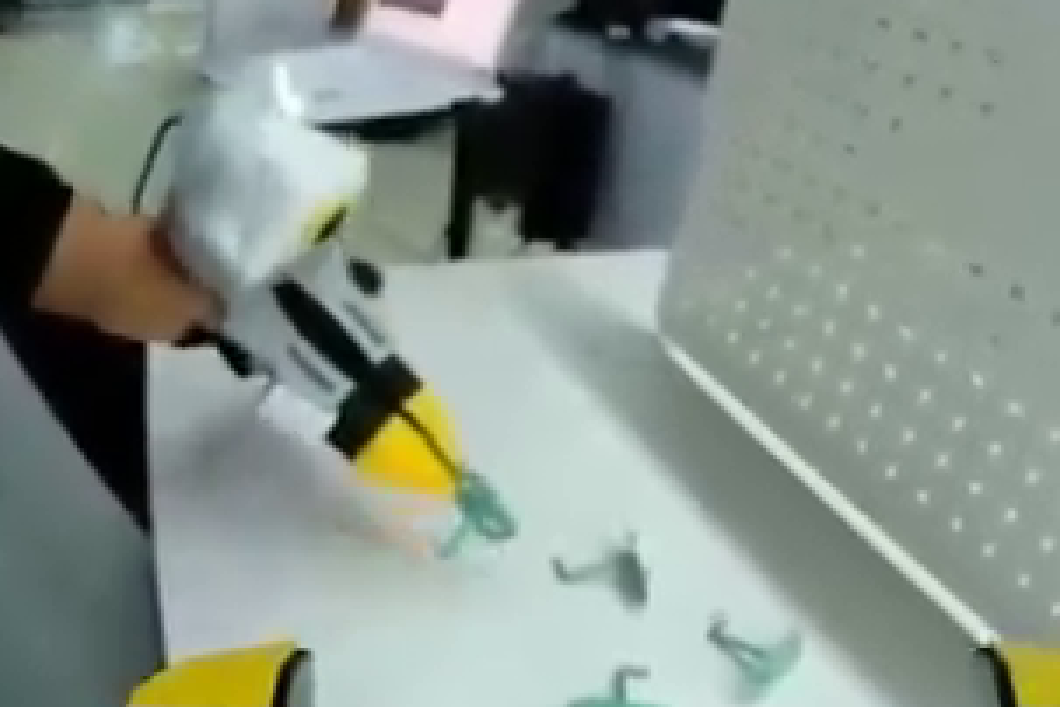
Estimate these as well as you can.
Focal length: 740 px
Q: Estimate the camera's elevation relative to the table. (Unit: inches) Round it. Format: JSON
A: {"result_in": 11}
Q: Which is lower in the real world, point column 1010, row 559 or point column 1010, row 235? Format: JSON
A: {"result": "point column 1010, row 559"}
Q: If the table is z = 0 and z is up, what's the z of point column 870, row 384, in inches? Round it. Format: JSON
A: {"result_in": 3}
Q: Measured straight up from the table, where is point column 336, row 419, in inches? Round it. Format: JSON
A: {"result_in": 3}
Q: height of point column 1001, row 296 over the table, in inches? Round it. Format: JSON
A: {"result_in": 7}
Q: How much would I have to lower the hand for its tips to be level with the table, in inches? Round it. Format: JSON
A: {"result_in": 7}
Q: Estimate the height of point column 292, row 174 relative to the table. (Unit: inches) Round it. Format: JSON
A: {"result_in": 7}
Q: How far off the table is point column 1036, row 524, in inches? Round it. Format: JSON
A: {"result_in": 3}
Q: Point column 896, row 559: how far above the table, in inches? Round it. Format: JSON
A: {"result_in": 0}
